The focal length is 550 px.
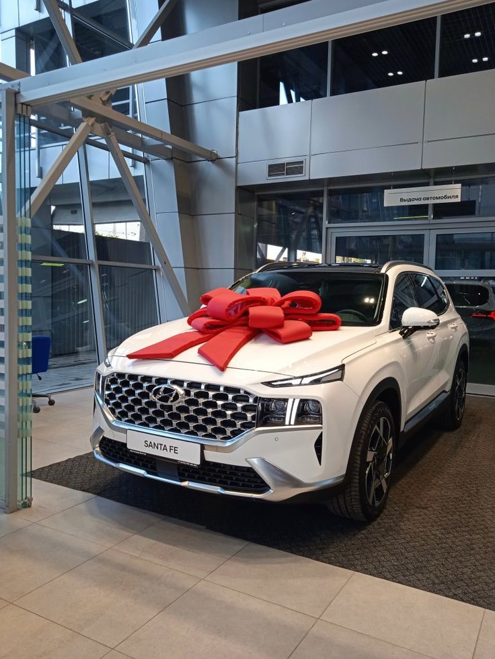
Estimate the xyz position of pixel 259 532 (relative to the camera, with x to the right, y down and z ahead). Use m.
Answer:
(0.07, 1.10, 2.95)

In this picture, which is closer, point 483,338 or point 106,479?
point 106,479

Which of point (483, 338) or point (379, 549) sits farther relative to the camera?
point (483, 338)

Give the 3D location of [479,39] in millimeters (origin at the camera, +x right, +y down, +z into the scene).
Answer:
(2975, -3730, 7000)

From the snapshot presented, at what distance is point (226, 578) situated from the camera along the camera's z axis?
2500mm

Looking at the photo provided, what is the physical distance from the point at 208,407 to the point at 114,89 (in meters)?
1.94

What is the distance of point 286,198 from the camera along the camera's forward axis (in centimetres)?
864

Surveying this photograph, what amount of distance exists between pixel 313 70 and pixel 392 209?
97.3 inches

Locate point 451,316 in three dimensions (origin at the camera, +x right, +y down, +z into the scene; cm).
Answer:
(180, -11, 480)

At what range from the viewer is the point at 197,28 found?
328 inches

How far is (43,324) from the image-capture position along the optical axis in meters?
7.04

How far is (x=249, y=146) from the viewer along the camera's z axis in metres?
8.23

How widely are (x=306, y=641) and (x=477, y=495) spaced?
1.95 m

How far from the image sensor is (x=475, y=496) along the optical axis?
3.52 m

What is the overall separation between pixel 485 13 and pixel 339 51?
1.99 meters

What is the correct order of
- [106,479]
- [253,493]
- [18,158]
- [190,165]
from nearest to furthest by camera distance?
1. [253,493]
2. [18,158]
3. [106,479]
4. [190,165]

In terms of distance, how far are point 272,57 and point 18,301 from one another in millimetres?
7049

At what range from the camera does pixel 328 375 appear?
2625 millimetres

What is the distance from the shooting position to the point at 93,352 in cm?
778

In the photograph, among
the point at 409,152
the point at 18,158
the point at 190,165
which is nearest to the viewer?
the point at 18,158

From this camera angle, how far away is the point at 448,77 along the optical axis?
22.1 feet

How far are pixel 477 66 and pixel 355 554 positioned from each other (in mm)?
6591

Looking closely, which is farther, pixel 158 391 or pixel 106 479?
pixel 106 479
